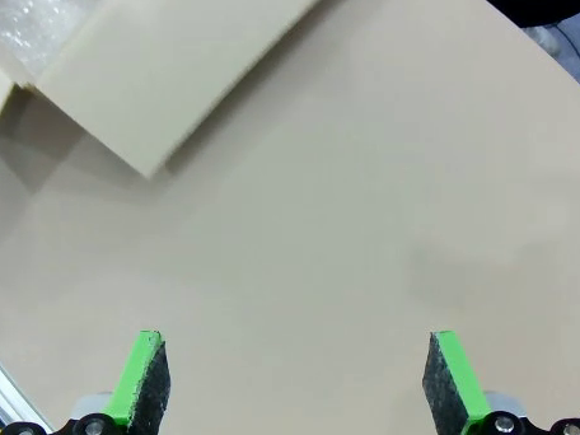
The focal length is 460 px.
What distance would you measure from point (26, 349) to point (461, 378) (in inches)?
16.79

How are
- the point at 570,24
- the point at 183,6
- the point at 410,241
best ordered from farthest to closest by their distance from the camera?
the point at 570,24 → the point at 410,241 → the point at 183,6

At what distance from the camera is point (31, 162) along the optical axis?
0.41m

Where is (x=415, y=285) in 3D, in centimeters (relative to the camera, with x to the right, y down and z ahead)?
(10.5, 5.7, 37.3)

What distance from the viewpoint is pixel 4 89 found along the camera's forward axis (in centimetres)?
29.9

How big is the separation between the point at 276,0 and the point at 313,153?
5.25 inches

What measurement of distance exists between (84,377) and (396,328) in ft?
0.95

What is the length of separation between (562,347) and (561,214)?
123mm

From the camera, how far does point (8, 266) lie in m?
0.40

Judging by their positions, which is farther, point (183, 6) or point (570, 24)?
point (570, 24)

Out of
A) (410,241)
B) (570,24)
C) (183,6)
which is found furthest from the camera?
(570,24)

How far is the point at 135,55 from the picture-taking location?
0.33 metres

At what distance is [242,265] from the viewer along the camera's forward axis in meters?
0.39

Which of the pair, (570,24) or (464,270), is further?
(570,24)

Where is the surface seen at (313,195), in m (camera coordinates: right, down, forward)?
(0.020, -0.019, 0.386)

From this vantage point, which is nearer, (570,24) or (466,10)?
(466,10)

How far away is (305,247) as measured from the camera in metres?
0.38

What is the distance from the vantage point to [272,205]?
38.8 cm

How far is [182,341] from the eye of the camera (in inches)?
15.03

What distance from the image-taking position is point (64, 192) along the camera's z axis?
15.88 inches

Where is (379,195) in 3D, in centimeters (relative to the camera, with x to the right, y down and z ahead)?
(7.6, -1.9, 38.2)

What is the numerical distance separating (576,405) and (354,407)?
8.61 inches

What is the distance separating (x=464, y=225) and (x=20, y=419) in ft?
2.07
